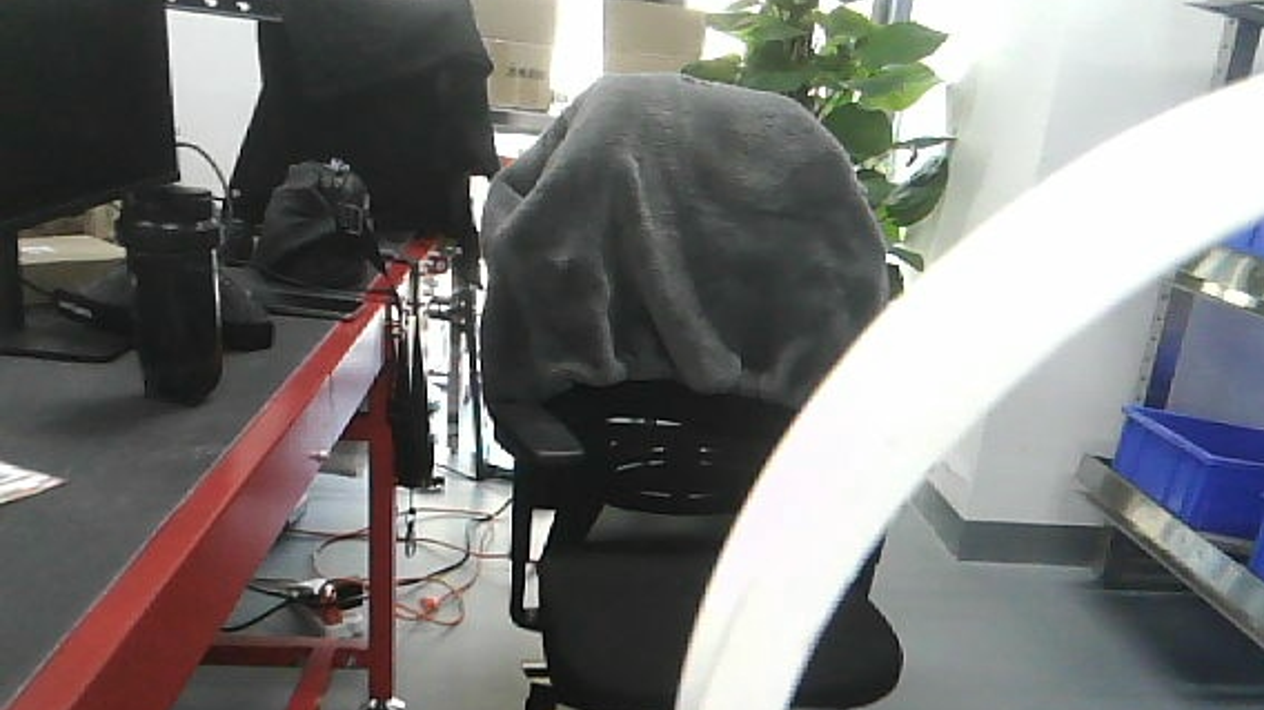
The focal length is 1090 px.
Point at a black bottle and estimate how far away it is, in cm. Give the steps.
Position in the image: (176, 290)
Endpoints: (168, 185), (177, 403)
Apparent span = sqrt((177 - 168)^2 + (403 - 185)^2) = 218 px
True span: about 21.3 cm
Depth = focal length * true span / apparent span = 1090 * 21.3 / 218 = 106.5 cm
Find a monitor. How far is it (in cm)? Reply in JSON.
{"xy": [79, 103], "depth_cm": 120.6}
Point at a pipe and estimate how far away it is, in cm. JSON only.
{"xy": [768, 593], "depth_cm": 8.5}
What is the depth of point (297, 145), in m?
1.867
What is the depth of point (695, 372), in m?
1.703
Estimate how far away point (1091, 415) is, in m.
2.550
